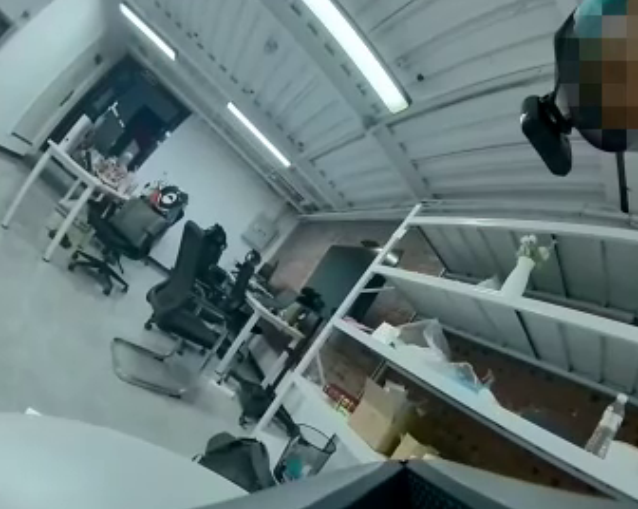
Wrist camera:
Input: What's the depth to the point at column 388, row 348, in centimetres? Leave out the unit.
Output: 120.2
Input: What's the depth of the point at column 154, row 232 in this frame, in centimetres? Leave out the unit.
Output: 261.3
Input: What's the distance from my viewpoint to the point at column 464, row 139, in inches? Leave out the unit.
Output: 85.2
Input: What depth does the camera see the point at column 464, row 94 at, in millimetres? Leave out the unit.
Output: 1855
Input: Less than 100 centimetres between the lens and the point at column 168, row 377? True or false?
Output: false
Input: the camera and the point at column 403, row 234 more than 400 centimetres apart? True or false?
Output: false
